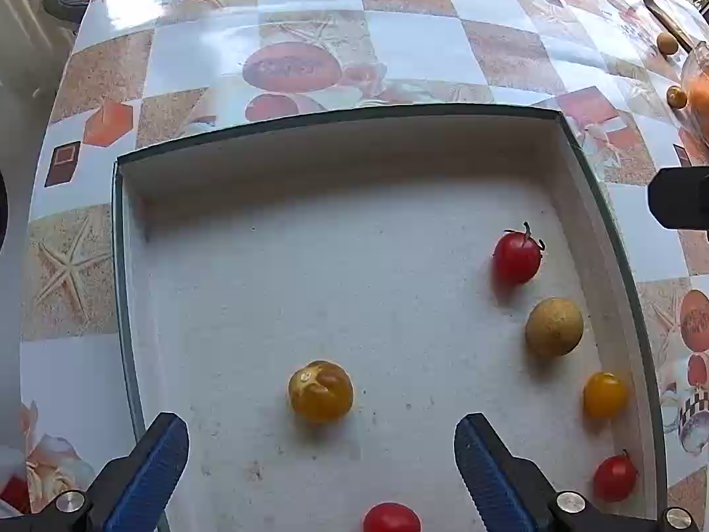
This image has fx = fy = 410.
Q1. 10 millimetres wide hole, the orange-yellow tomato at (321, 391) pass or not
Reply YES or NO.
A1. NO

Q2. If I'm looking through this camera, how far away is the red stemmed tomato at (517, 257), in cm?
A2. 16.1

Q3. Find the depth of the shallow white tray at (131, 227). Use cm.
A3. 15.2

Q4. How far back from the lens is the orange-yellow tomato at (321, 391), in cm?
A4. 14.3

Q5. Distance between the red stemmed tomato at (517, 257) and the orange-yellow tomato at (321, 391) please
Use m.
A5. 0.100

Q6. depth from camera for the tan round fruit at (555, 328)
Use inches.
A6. 5.9

